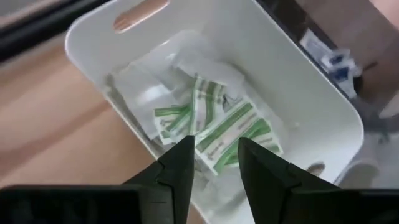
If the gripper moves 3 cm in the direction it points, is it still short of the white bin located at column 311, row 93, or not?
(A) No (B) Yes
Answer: (B)
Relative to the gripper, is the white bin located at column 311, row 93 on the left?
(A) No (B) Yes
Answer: (A)
